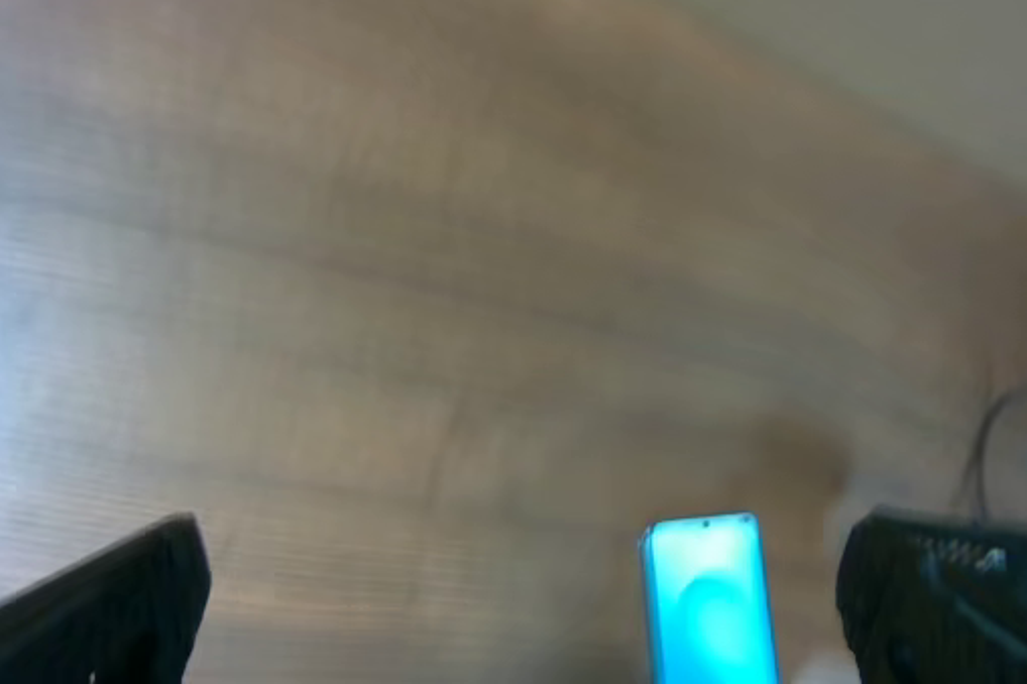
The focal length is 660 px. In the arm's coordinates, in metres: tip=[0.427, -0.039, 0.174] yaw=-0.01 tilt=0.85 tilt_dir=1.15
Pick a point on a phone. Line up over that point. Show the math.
Phone: at (701, 551)
Spot straight below the gripper: (334, 534)
Offset right in the picture ≈ 0.173 m
Offset up in the picture ≈ -0.006 m
Picture right, in the arm's axes = (cos(yaw), sin(yaw)) = (cos(-0.01), sin(-0.01)) = (1.000, -0.010)
Picture up, in the arm's axes = (-sin(yaw), cos(yaw)) = (0.010, 1.000)
Move = offset right * picture right + offset up * picture up = 0.173 * (1.000, -0.010) + (-0.006) * (0.010, 1.000) = (0.173, -0.008) m
New position = tip + move = (0.427, -0.039) + (0.173, -0.008) = (0.600, -0.047) m
Length of the move = sqrt(0.173^2 + (-0.008)^2) = 0.173 m
Lined up before moving (within 0.02 m)? 0.173 >= 0.02, so no
